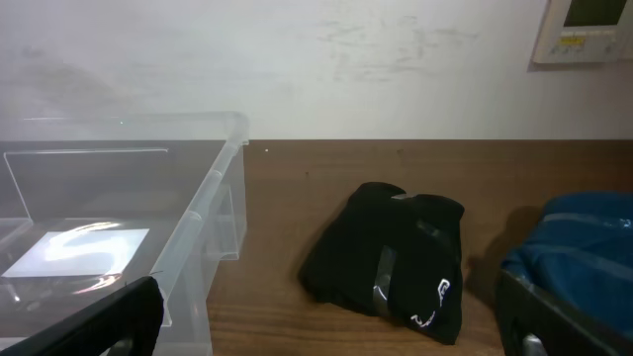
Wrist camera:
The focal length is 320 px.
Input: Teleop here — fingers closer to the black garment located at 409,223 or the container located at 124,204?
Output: the black garment
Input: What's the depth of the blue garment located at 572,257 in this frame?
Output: 26.6 cm
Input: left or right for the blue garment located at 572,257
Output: right
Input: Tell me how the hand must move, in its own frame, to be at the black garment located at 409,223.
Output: 9.1 cm to the right; 9.8 cm down; 19.1 cm forward
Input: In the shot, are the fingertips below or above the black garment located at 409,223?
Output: below
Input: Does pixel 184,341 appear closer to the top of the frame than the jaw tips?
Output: no
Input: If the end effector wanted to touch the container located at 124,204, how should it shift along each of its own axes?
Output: 24.0 cm to the left; 12.6 cm down; 27.6 cm forward
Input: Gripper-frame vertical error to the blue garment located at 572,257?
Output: 10.1 cm down
